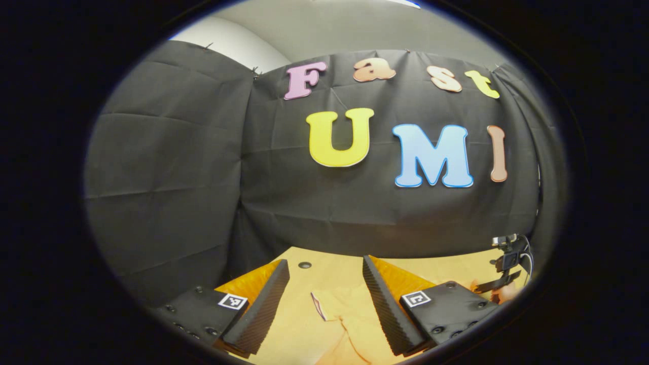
Depth reading at the point at 197,137?
Answer:
0.641 m
Depth reading at the point at 373,195?
Answer:
0.683 m
Depth reading at the point at 433,229?
Answer:
0.586 m
Depth reading at the point at 295,228?
Answer:
0.828 m
Depth reading at the point at 195,119?
Answer:
0.601 m
